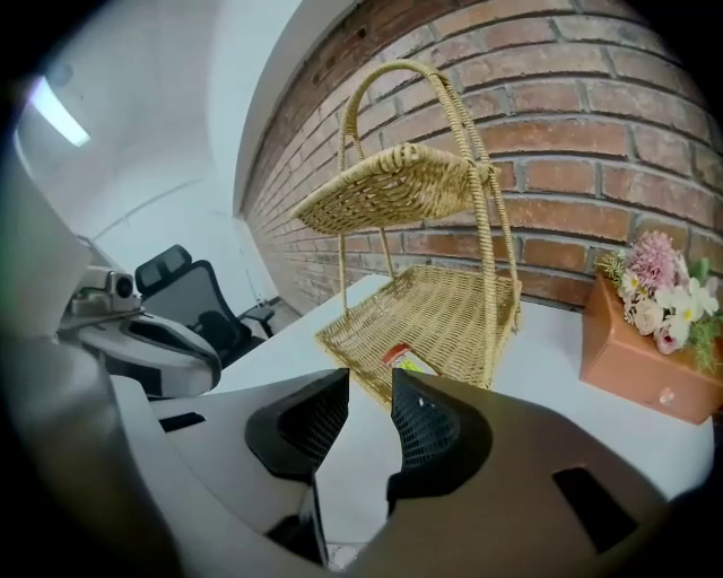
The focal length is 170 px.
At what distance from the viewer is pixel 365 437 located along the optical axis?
0.151 m

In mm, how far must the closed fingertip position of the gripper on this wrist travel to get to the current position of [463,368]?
139

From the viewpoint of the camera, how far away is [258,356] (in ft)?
1.023

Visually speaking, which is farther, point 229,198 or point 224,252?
point 224,252

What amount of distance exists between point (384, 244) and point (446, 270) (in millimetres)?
132

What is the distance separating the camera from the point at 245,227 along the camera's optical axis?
79.27 inches

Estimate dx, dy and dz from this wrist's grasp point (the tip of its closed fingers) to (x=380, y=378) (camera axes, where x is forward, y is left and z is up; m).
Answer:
(0.076, -0.019, -0.053)

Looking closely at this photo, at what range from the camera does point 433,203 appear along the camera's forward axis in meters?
0.087

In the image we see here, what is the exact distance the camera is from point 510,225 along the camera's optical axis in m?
0.221

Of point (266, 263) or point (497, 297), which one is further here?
point (266, 263)

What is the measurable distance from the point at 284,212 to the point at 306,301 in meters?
0.742

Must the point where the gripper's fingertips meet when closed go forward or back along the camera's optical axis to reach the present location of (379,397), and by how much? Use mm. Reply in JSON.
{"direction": "forward", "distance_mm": 34}

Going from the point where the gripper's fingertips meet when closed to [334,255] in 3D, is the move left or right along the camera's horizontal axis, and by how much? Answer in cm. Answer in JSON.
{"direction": "left", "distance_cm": 12.9}

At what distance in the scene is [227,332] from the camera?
0.830 meters

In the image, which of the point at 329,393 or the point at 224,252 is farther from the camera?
the point at 224,252

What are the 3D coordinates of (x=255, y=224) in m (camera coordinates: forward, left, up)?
(1.509, 1.171, 0.650)

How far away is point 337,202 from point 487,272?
110 millimetres

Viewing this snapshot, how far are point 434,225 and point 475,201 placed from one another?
250mm

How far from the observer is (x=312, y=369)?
0.257 m

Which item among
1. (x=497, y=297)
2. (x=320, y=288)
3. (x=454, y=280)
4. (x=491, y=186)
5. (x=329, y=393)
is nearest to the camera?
(x=329, y=393)

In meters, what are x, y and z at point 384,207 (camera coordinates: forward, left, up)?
(0.095, -0.009, 0.047)

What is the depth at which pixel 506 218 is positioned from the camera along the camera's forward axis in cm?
13.1

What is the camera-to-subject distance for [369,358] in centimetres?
22.1

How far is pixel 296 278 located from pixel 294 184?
29.72 inches

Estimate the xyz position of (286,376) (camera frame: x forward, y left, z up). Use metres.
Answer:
(0.253, 0.141, -0.152)

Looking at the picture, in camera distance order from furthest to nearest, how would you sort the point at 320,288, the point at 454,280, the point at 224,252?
1. the point at 224,252
2. the point at 320,288
3. the point at 454,280

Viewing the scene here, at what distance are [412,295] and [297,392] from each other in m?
0.288
